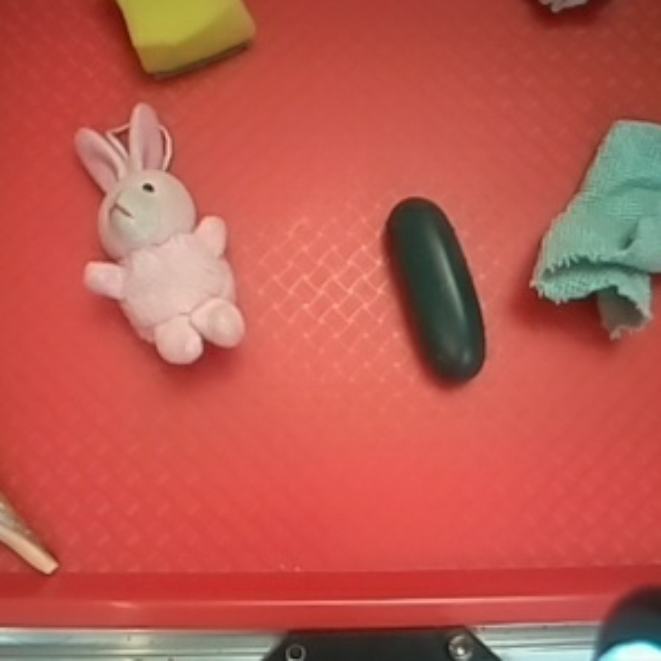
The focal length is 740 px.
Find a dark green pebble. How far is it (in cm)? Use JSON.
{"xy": [436, 286], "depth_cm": 26.4}
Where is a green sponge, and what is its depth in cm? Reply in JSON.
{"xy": [168, 3], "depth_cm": 27.1}
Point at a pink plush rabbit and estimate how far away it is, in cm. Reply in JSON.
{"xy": [159, 240], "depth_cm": 25.2}
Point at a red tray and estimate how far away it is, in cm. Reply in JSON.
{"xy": [313, 579], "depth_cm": 26.9}
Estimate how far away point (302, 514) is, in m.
0.272
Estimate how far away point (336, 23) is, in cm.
29.3
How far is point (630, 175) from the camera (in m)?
0.272
